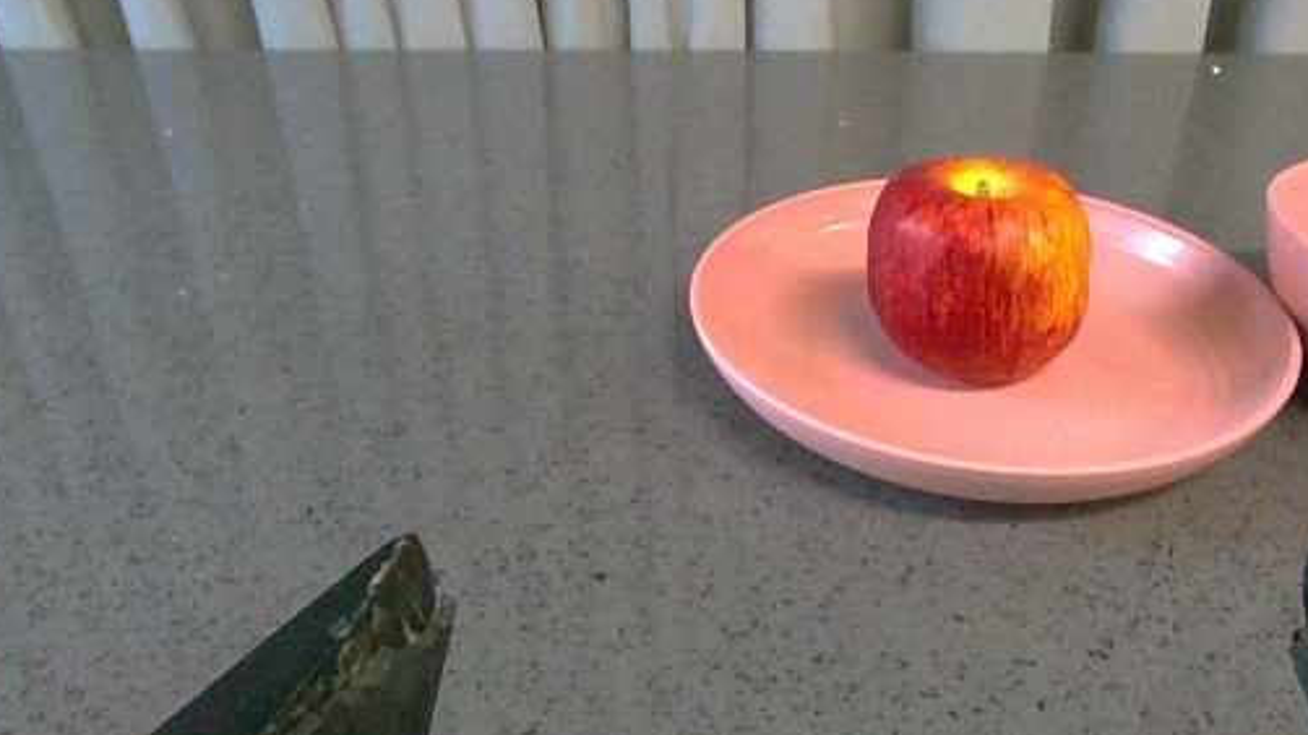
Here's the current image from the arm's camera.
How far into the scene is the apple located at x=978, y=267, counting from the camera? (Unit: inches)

The distance from the camera to the apple located at x=978, y=267 is 12 inches.

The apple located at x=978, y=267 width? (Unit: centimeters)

In reality, the apple located at x=978, y=267 is 6 centimeters wide.

